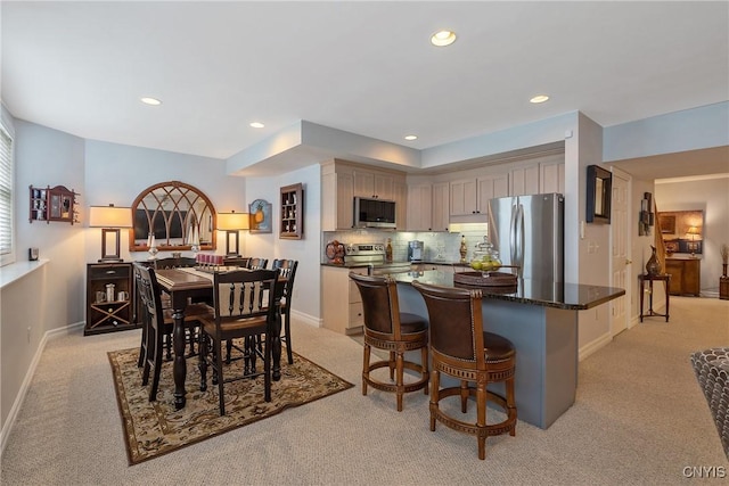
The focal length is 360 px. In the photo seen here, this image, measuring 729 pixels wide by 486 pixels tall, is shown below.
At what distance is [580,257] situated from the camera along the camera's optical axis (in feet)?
12.1

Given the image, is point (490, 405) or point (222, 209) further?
point (222, 209)

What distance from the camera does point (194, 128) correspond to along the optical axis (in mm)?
4324

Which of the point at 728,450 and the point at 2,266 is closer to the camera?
the point at 728,450

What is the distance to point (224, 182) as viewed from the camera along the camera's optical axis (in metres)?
6.15

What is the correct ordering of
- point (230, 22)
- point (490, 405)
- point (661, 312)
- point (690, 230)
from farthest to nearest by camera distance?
point (690, 230) → point (661, 312) → point (490, 405) → point (230, 22)

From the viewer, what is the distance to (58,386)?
2.94m

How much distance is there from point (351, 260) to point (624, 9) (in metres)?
4.02

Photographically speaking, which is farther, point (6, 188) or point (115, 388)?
point (6, 188)

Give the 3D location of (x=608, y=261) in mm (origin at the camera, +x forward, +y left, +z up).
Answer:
(4332, -2958, -221)

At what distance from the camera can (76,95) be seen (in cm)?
334

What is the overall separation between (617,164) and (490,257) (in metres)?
2.69

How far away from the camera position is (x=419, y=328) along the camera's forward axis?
266 cm

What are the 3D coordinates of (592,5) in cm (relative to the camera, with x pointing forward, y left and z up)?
(202, -129, 135)

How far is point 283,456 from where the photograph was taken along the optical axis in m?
2.07

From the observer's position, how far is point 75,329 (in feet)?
15.4

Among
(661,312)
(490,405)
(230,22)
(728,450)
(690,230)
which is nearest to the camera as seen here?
(728,450)

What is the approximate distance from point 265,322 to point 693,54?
12.0 ft

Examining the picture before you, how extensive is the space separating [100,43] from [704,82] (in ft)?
15.3

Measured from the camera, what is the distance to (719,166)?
443 centimetres

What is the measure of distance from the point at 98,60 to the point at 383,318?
287cm

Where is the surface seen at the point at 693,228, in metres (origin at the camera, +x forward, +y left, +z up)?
(7.77, -7.14, 0.32)

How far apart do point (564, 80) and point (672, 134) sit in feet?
5.54
